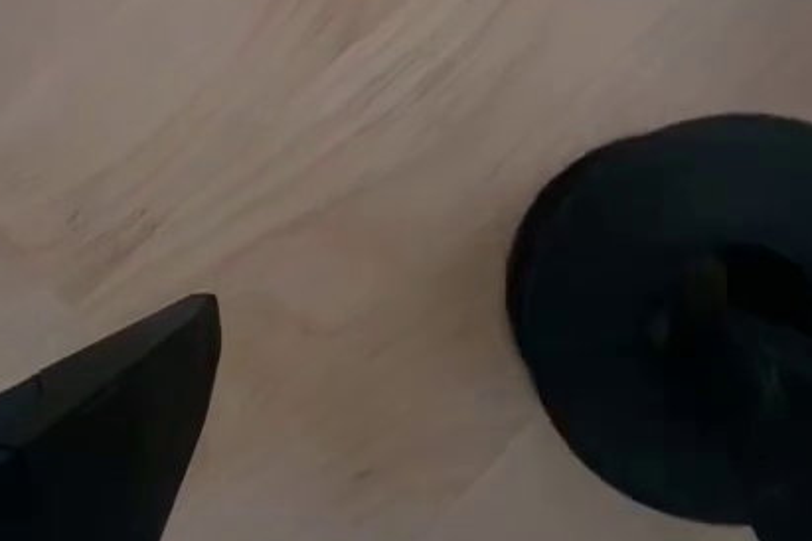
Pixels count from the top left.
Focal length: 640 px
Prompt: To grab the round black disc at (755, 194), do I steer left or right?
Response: right

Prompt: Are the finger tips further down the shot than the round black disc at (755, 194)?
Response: yes

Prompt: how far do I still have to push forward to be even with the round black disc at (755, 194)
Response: 0.8 cm

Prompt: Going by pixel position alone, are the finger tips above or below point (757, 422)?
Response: above

